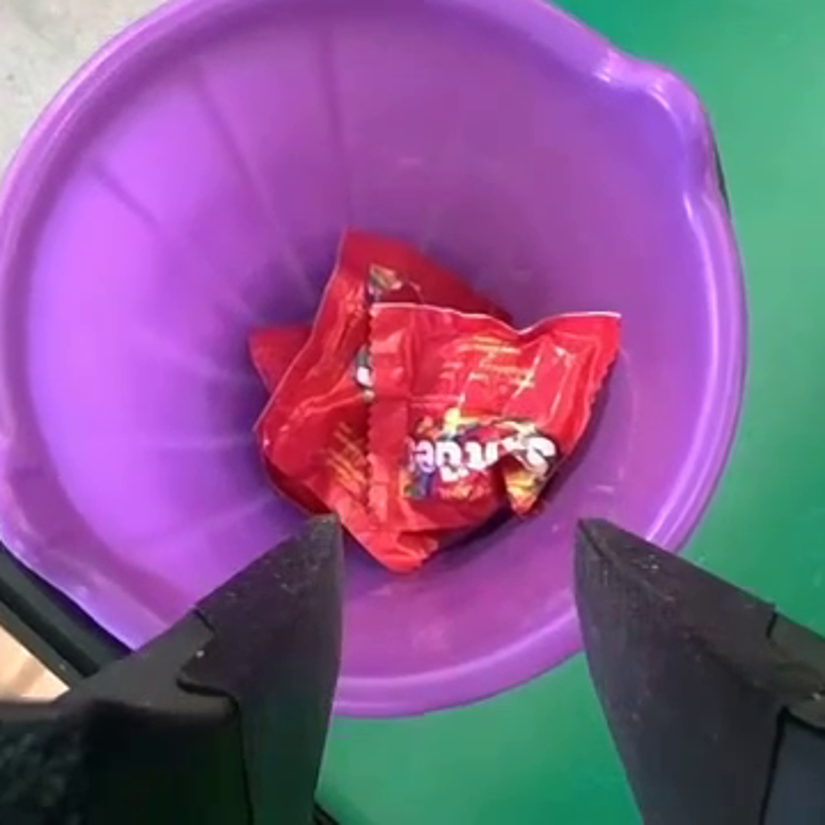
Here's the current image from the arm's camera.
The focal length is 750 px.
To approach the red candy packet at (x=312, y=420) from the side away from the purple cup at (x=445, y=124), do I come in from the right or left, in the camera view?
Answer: left
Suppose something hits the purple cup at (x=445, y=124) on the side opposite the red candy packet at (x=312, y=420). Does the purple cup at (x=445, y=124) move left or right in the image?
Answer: left
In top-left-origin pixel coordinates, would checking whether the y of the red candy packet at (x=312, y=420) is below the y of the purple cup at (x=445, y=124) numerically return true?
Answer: no
